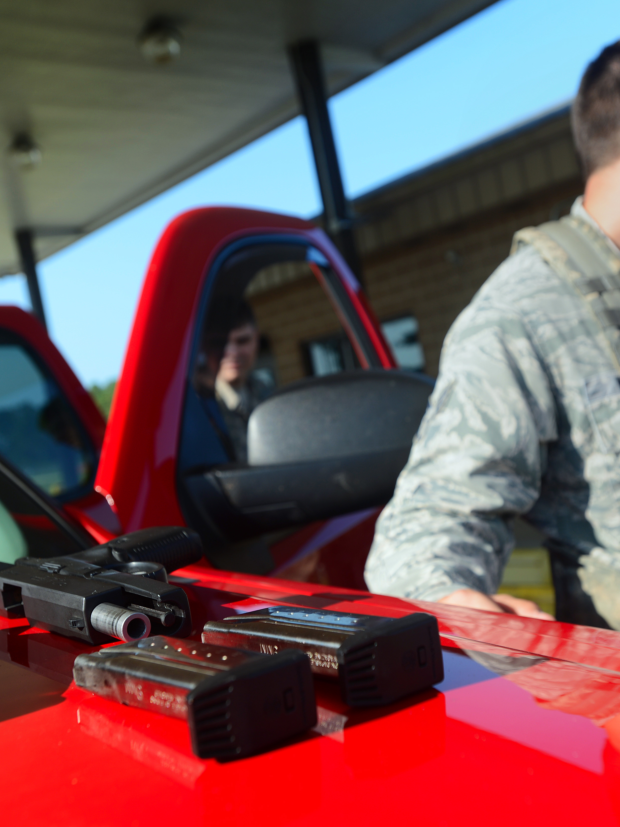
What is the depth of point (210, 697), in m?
0.411
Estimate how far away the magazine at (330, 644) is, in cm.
47.0
